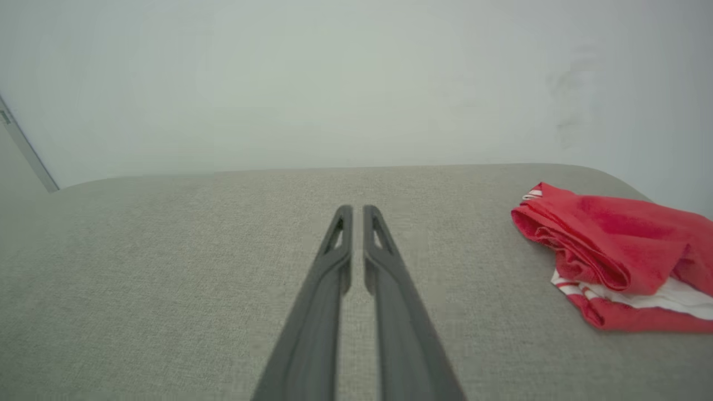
How far away does the garment located at <618, 250> sit from the point where this was shot? Say it as you would aloud.
twenty centimetres
How far away does pixel <565, 26> sit from the point where this was shot? Say it as you would aloud.
forty-eight centimetres
How far away does pixel <318, 92> sit from the point where this was shot? Say it as you would aloud.
sixty centimetres
How far away does pixel <521, 121> sit from the point where this was shot? Say it as you would aloud.
fifty-seven centimetres
How far away does pixel <452, 44> sit from the point where this was shot? Say it as you would aloud.
fifty-three centimetres
